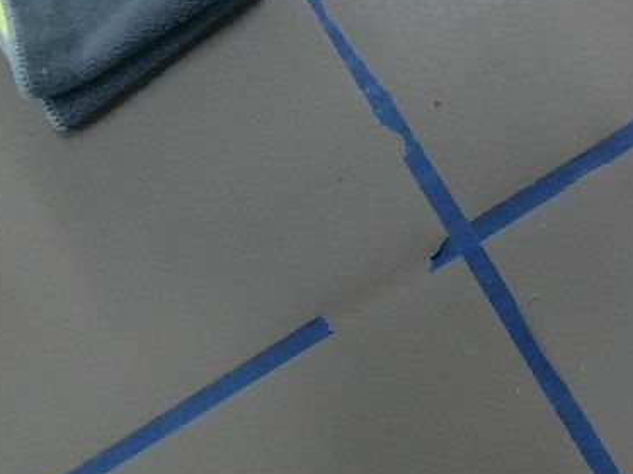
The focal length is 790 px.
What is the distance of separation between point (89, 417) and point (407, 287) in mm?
165

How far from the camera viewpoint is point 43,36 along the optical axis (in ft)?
1.24

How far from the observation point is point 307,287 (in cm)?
35.7

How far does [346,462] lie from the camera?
34.9cm

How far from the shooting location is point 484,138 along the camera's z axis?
1.102 feet

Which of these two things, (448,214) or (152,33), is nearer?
(448,214)

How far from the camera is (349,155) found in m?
0.35

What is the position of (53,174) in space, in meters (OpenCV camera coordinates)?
(-0.127, -0.031, 0.398)

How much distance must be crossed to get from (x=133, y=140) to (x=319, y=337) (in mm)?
131

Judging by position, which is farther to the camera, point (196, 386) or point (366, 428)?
point (196, 386)

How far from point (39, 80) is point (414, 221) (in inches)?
7.21

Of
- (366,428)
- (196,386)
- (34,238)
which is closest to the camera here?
(366,428)

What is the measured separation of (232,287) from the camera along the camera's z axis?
368 millimetres

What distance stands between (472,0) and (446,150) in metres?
0.07

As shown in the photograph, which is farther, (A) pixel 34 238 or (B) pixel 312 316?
(A) pixel 34 238

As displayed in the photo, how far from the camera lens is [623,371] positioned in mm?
315

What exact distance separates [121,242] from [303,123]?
0.344 ft

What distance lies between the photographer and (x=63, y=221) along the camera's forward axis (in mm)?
395

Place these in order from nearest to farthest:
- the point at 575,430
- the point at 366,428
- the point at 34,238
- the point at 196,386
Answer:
the point at 575,430 → the point at 366,428 → the point at 196,386 → the point at 34,238

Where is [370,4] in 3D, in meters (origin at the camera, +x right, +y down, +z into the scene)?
(0.024, -0.106, 0.354)

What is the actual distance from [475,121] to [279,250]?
0.11 meters

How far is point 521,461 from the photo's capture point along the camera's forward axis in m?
0.33

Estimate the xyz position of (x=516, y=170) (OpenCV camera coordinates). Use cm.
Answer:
(8.6, -2.9, 33.1)
